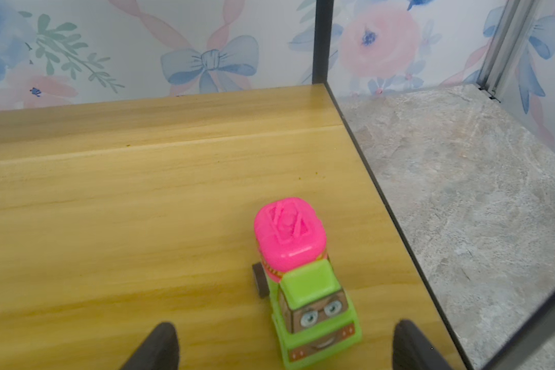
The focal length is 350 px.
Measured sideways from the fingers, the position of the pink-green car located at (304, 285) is seven millimetres right.
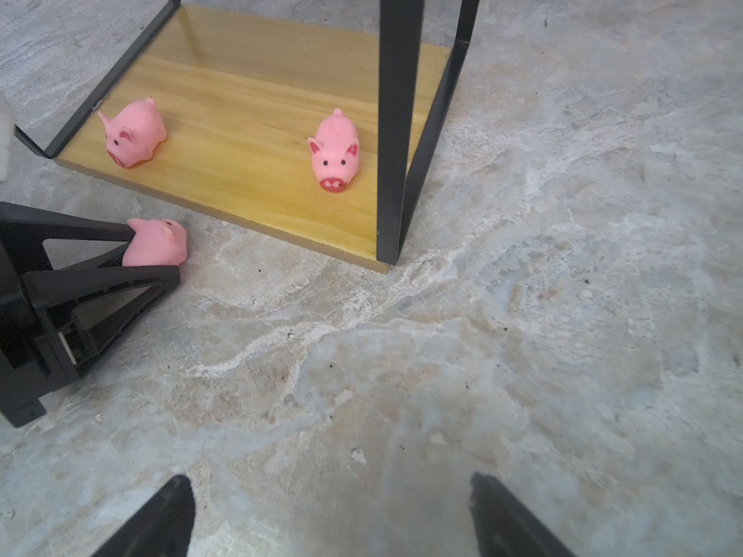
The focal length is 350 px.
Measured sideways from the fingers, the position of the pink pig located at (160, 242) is one hundred seven millimetres left.
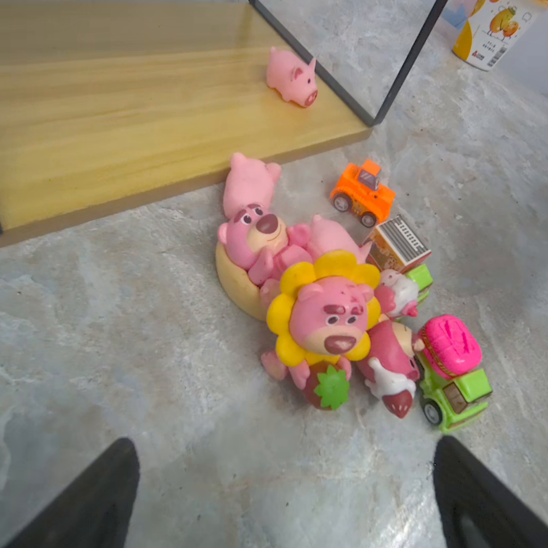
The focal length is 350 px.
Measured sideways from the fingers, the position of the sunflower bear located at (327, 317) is nineteen millimetres right.
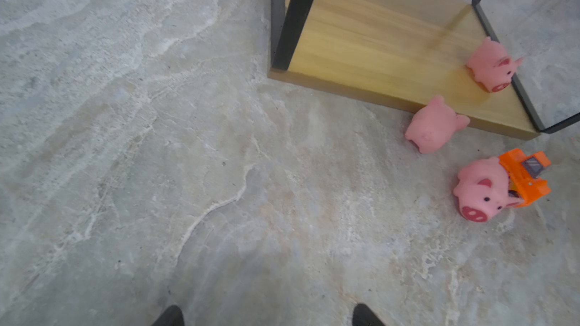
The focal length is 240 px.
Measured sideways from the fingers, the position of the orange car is two hundred twelve millimetres right.
